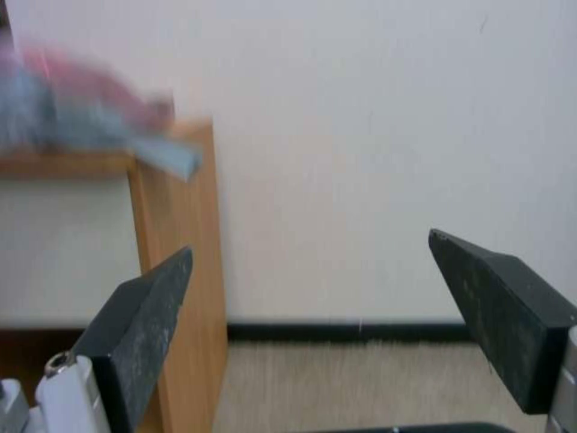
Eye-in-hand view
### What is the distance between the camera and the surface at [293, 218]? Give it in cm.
Looks like 67.7 centimeters.

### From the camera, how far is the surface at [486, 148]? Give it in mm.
Maybe 630 millimeters.

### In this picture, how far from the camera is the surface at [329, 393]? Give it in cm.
It's roughly 65.0 centimeters from the lens.

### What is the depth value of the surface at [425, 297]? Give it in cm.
Approximately 72.3 centimeters.

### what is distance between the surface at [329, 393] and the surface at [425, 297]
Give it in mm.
Looks like 297 millimeters.

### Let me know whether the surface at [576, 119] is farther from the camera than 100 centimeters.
nope

